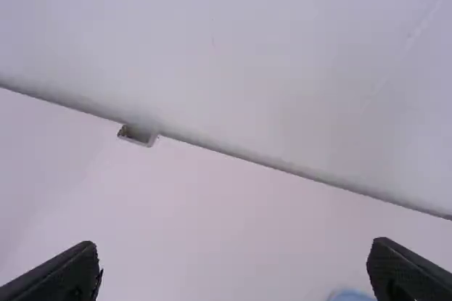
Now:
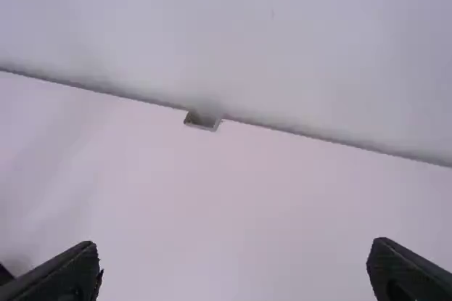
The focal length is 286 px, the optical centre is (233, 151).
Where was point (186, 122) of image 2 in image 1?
[120, 135]
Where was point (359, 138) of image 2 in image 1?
[289, 164]
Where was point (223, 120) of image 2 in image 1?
[159, 137]
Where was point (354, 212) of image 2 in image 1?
[279, 235]
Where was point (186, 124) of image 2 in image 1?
[120, 137]
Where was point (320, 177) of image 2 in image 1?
[251, 199]
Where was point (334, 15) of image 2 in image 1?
[269, 52]
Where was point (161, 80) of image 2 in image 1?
[97, 90]
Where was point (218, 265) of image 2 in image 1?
[142, 288]
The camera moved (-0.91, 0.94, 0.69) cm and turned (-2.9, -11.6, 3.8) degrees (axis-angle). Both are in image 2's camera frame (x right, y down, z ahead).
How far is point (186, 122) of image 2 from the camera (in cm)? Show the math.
Match in image 1: (120, 135)
Lens distortion: small
Corrected for the turn = (120, 135) rotated by (2.9, 11.6, -3.8) degrees = (181, 127)
Shift in x = 181 - 186 = -5 px, too small to triangulate
Depth by eye ≈ 51.4 cm
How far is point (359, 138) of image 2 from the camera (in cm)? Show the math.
Match in image 1: (289, 164)
Lens distortion: small
Corrected for the turn = (289, 164) rotated by (2.9, 11.6, -3.8) degrees = (353, 144)
Shift in x = 353 - 359 = -6 px, too small to triangulate
Depth by eye ≈ 46.3 cm
